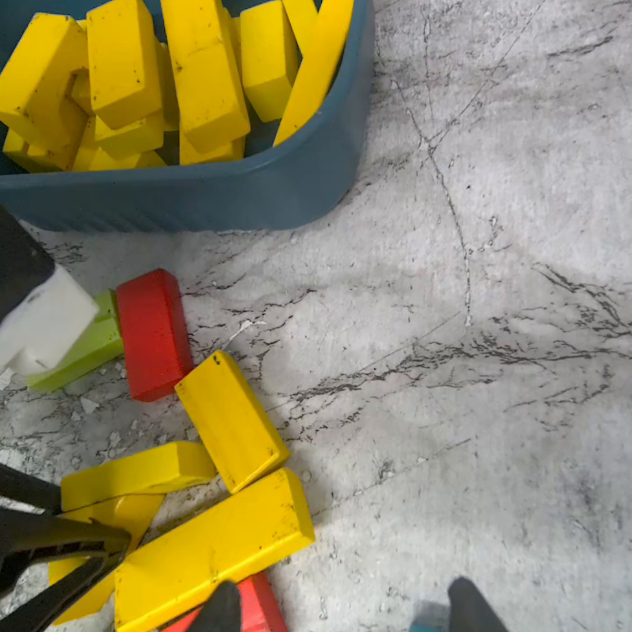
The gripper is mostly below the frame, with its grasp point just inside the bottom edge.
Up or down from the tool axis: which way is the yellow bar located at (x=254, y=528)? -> down
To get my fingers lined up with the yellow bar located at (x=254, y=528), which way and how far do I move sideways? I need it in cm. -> 4.0 centimeters left
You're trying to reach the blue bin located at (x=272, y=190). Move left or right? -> left
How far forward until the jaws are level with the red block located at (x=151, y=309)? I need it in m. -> 0.151 meters
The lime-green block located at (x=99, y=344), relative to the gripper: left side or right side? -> left
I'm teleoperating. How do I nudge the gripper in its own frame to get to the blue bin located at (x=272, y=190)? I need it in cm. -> 3.2 centimeters left / 6.6 centimeters up / 13.0 centimeters forward
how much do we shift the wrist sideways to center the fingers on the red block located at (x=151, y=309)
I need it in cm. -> 10.2 centimeters left
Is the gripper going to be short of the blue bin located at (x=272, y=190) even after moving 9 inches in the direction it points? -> no
